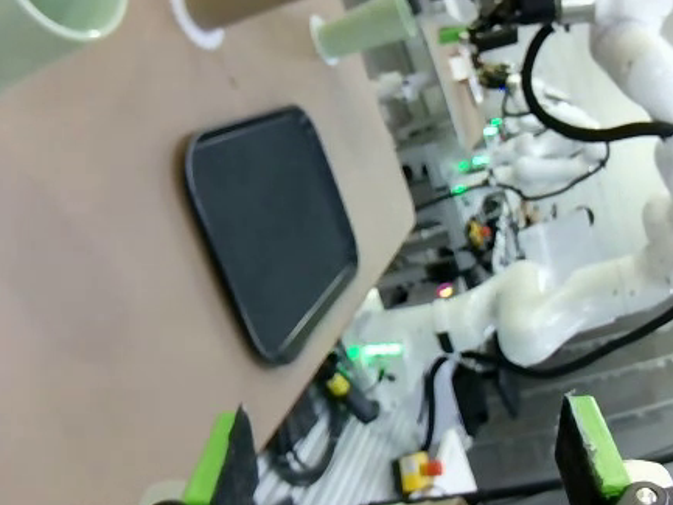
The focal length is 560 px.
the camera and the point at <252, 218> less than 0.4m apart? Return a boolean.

False

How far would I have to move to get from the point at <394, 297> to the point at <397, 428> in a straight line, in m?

Roughly 1.92m

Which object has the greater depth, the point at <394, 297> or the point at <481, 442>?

The point at <481, 442>

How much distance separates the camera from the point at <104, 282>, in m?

Roughly 0.41m

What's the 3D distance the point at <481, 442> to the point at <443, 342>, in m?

Roughly 3.63m

